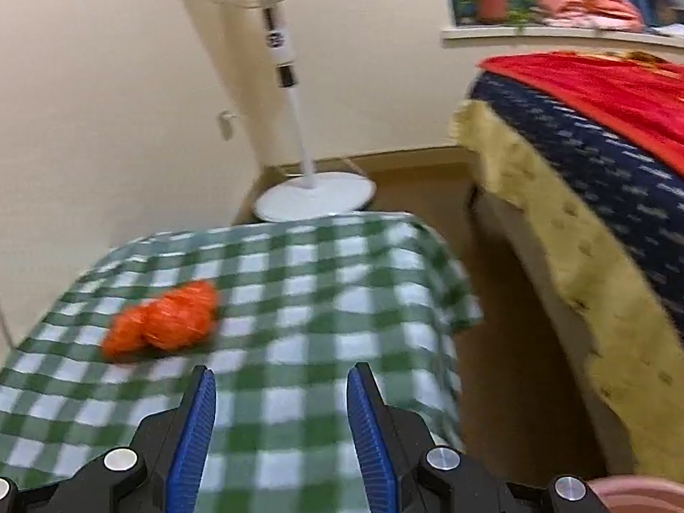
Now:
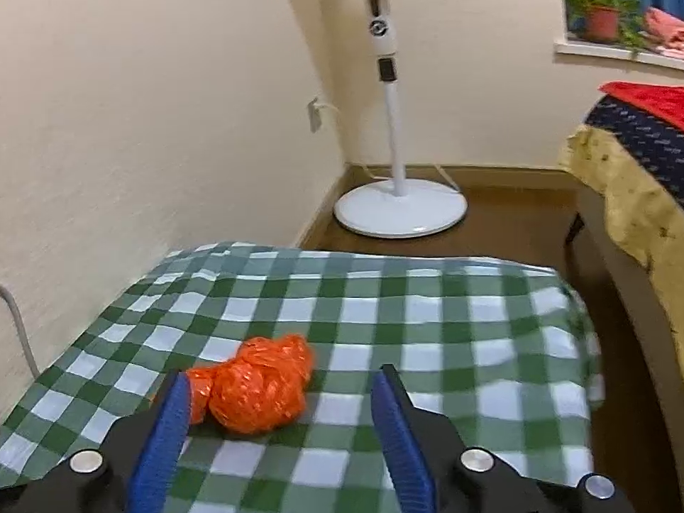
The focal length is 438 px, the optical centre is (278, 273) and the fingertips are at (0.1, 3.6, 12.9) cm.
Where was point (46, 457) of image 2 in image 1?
[28, 396]
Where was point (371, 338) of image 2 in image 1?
[262, 280]
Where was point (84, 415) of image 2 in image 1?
[54, 365]
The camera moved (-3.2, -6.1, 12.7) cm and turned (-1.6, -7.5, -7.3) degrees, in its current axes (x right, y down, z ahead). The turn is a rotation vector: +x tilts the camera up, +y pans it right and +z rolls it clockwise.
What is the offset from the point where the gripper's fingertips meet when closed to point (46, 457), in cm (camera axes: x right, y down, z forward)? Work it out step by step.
Match in image 1: (28, 396)
Lens distortion: too large to triangulate
Depth by eye ~ 28.6 cm
Right of the camera ~ -18.3 cm
Down from the camera ~ 14.4 cm
From the fingertips = (right, down, depth) - fingertips = (-18.3, 14.4, 28.6) - (0.1, 3.6, 12.9) = (-18.4, 10.8, 15.7) cm
Would closing now pinch that exact spot? no
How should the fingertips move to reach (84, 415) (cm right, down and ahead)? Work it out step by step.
Match in image 1: (54, 365)
Lens distortion: too large to triangulate
Depth by eye ~ 32.6 cm
Right of the camera ~ -16.3 cm
Down from the camera ~ 11.9 cm
From the fingertips = (right, down, depth) - fingertips = (-16.3, 11.9, 32.6) - (0.1, 3.6, 12.9) = (-16.4, 8.3, 19.7) cm
Would closing now pinch that exact spot? no
